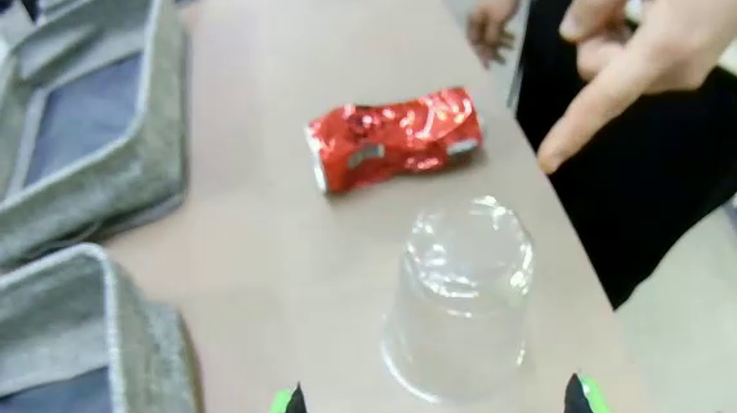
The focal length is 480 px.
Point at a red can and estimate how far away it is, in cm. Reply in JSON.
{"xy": [393, 139], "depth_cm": 31.9}
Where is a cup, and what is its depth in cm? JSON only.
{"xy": [460, 297], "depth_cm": 18.6}
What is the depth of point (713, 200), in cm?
43.7
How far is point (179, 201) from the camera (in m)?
0.336
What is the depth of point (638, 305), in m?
1.280
